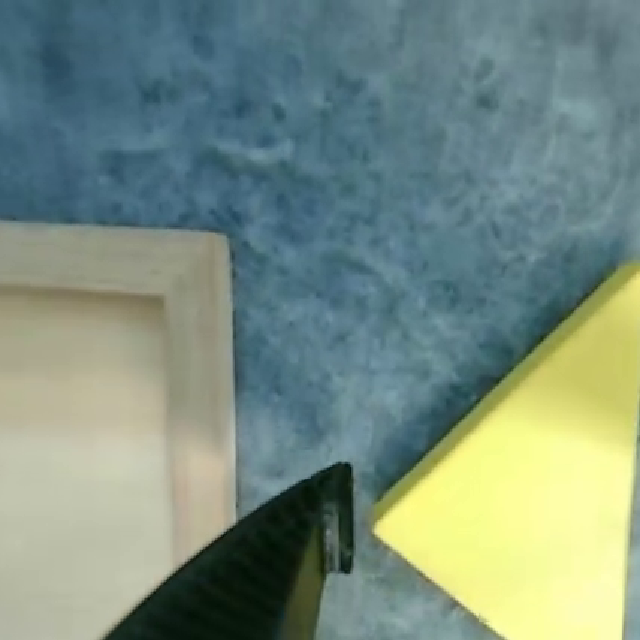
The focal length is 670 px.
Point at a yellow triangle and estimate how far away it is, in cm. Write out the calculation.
Location: (539, 501)
Edge pixels: (407, 473), (632, 490)
Apparent size = sqrt((632 - 407)**2 + (490 - 473)**2) = 226 px
Actual size ~ 4.2 cm
Depth = focal length * actual size / apparent size = 670 * 4.2 / 226 = 12.5 cm
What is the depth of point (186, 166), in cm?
11.6
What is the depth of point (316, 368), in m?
0.128
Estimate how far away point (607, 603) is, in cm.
13.5
